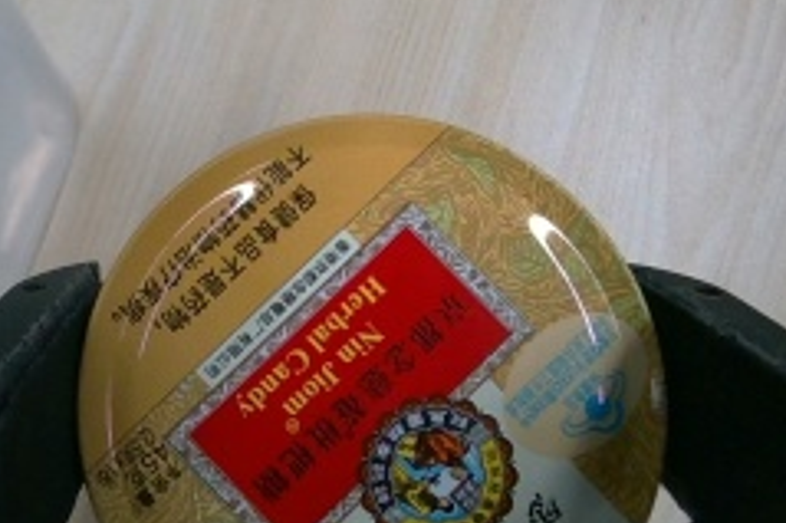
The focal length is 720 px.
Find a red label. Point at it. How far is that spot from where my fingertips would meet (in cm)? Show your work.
Where the fingertips would meet: pixel (357, 311), depth ≈ 11.4 cm
Red label: pixel (406, 333), depth ≈ 7.9 cm
Forward = object depth − fingertip depth = 7.9 − 11.4 = -3.5 cm
Right of the fingertips ≈ 0.3 cm
Down from the fingertips ≈ 0.0 cm
Straight-line distance = √(forward² + right² + down²) = √((-3.5)² + 0.3² + 0.0²) = 3.5 cm
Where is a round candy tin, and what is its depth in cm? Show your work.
Location: (369, 419)
Edge pixels: (83, 384), (659, 384)
Span in pixels = 659 − 83 = 576 px
Actual span ≈ 6.6 cm
Distance = focal length × actual span ÷ span in pixels = 720 × 6.6 ÷ 576 = 8.2 cm
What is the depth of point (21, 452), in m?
0.072
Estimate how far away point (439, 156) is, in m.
0.082
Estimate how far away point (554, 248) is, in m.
0.081
